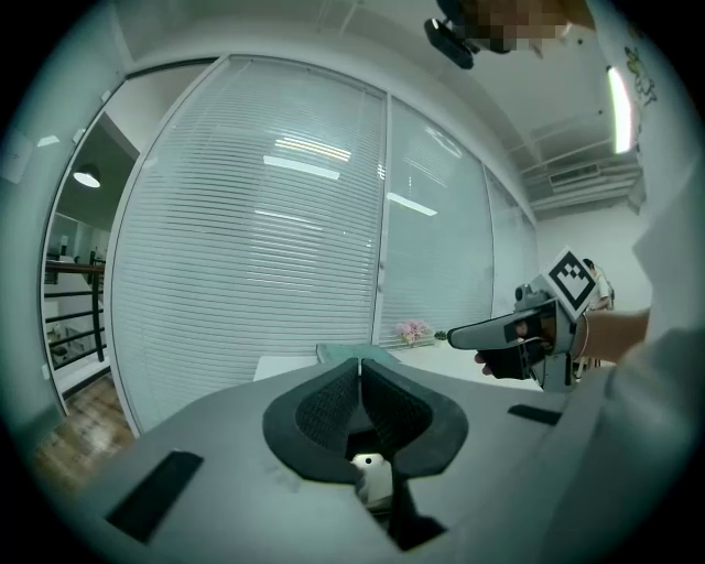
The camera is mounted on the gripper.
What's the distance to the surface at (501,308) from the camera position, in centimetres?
124.3 centimetres
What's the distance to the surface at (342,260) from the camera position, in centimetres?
63.1 centimetres
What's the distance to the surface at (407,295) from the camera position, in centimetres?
74.9 centimetres
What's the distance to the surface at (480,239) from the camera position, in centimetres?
108.3 centimetres
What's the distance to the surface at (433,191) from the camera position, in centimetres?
86.4 centimetres
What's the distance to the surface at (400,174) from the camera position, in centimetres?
76.2 centimetres
